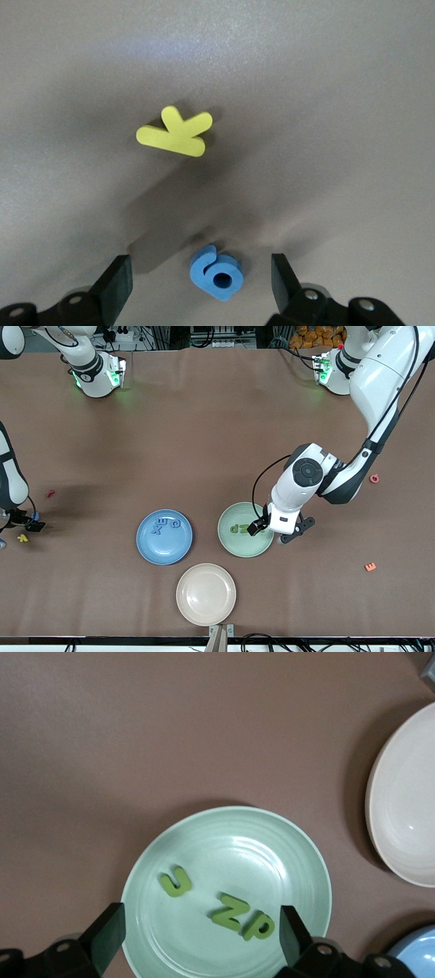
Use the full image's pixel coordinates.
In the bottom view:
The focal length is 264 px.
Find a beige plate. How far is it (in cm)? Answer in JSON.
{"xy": [407, 808], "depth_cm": 29.0}
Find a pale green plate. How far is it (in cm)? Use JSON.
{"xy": [224, 849], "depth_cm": 25.1}
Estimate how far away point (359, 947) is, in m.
0.30
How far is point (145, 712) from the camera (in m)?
0.23
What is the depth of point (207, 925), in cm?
25.6
